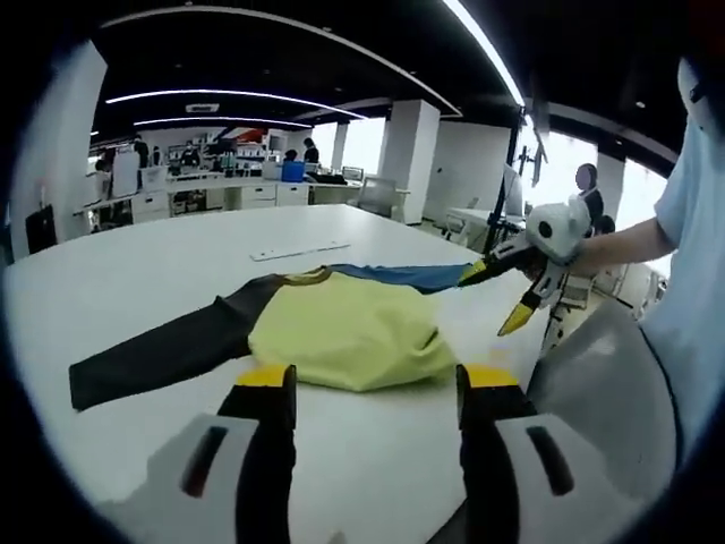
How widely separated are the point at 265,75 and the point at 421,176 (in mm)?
3653

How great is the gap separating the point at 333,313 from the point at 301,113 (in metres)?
6.897

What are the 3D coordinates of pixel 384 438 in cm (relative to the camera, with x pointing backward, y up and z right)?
(-19.5, -17.2, 1.1)

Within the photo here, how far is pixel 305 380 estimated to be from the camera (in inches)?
9.61

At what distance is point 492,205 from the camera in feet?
13.964

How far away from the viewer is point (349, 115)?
5260 millimetres

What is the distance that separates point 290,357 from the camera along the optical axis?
265mm

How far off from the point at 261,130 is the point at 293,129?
3.382 feet

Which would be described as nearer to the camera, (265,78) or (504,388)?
(504,388)

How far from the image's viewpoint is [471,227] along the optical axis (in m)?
2.470

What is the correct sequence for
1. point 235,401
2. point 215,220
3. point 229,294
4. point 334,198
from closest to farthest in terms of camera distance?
point 235,401, point 229,294, point 215,220, point 334,198

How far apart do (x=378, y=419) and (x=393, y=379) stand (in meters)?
0.052

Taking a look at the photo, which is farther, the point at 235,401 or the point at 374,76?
the point at 374,76

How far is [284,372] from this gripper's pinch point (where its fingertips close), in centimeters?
4.7

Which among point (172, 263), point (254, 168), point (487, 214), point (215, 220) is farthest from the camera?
point (254, 168)

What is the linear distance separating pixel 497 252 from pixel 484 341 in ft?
0.534

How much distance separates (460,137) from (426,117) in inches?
40.80

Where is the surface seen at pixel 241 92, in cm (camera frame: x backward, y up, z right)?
(-323.4, 344.1, -259.9)

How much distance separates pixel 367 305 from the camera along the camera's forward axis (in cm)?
41.2

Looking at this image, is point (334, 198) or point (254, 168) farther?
point (254, 168)

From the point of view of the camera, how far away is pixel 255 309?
0.346 m

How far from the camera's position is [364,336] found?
0.325 metres

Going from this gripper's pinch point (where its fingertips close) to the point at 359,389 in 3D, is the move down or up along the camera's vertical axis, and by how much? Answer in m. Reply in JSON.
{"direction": "down", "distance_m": 0.088}

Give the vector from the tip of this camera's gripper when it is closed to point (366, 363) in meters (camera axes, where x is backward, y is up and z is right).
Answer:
(-0.151, -0.067, -0.006)

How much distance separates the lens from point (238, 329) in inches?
11.69

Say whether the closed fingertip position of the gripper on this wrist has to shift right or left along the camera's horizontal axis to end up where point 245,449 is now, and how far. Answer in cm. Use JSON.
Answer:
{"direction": "left", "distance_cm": 3.3}

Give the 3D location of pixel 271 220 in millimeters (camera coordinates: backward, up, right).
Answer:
(-853, 178, -394)
